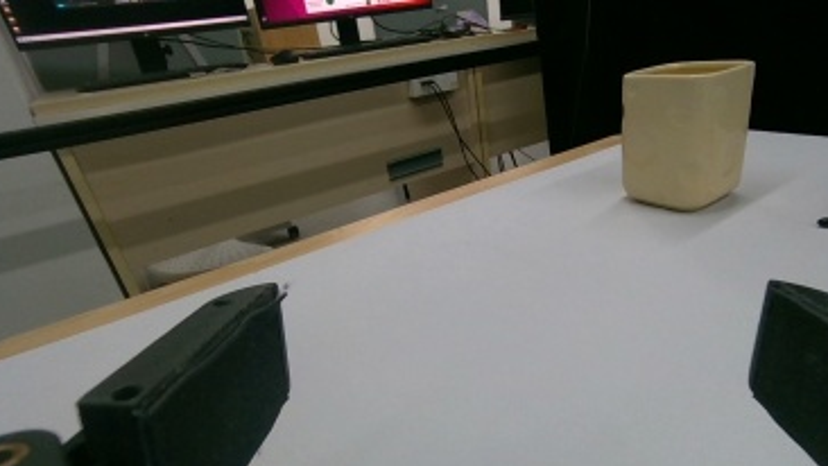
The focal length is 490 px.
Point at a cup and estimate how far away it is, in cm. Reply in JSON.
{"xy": [684, 96], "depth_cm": 36.9}
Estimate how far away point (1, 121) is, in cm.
101.2
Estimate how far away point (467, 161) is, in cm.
166.2
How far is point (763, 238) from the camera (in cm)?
35.4
